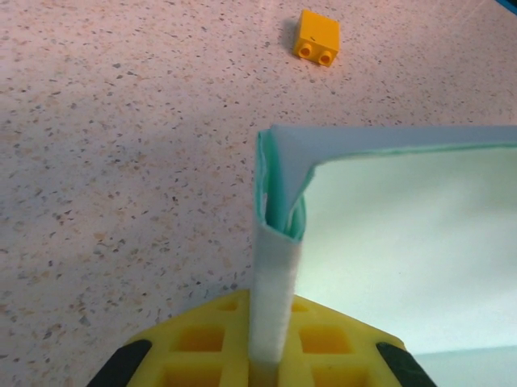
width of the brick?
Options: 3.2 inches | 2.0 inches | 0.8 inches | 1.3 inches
1.3 inches
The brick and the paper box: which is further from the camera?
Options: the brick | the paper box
the brick
